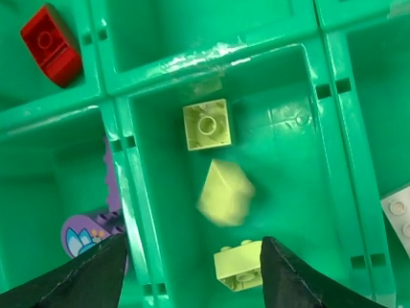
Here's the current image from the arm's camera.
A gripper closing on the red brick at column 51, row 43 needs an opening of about 3.6 centimetres.
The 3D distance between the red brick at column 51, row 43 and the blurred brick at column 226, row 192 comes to 18.2 centimetres.
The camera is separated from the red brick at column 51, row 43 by 29.0 centimetres.
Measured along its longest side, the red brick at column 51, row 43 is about 5.6 centimetres.
